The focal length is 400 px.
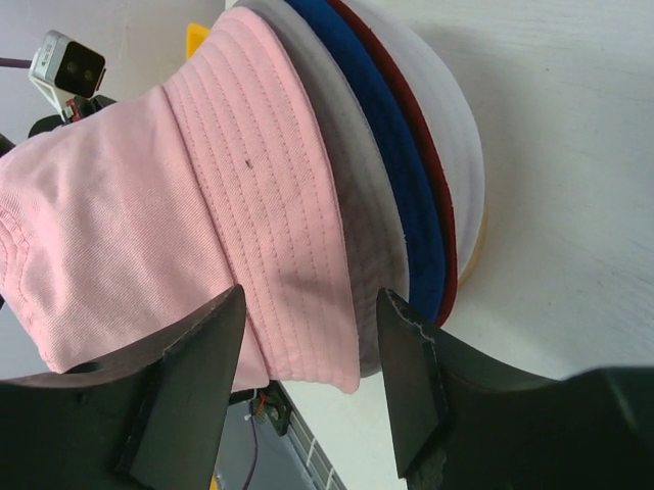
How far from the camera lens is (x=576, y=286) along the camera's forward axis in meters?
0.224

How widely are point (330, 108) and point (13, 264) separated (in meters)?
0.139

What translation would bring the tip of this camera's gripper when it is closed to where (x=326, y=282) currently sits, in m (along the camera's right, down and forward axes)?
(0.006, -0.005, 0.002)

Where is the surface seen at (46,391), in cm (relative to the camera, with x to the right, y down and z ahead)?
(-3.2, 1.6, 4.4)

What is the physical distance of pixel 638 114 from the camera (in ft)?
0.625

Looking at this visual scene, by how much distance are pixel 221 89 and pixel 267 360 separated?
0.370 ft

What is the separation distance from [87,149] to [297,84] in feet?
0.293

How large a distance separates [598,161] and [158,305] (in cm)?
22.4

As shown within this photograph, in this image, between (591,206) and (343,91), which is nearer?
(343,91)

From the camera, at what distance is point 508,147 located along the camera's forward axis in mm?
248

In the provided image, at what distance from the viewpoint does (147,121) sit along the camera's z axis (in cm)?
16.1

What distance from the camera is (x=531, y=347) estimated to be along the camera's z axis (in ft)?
0.827

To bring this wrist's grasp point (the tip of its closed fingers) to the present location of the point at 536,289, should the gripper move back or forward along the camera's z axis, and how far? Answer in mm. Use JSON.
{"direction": "forward", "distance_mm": 95}

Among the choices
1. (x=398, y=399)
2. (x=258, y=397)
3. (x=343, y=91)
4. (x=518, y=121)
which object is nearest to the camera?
(x=398, y=399)

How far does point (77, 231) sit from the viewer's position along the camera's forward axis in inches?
5.89

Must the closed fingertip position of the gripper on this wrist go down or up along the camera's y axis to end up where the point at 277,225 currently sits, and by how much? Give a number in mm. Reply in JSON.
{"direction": "up", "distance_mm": 26}

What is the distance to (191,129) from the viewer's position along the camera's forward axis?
0.153 m

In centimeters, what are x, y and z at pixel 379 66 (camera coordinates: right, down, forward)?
(2.0, -6.9, 15.0)

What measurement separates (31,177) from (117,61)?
1.772 ft

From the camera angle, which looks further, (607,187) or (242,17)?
(607,187)

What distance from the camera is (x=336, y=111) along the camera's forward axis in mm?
145

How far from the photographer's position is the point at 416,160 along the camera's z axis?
148 millimetres

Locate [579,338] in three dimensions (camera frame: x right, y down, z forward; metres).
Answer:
(0.144, 0.050, 0.226)

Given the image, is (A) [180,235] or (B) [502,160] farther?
(B) [502,160]

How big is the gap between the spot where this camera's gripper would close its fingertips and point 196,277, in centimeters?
4.5

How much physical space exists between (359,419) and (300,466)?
0.669 feet

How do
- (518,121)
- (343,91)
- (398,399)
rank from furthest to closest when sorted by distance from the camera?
1. (518,121)
2. (343,91)
3. (398,399)
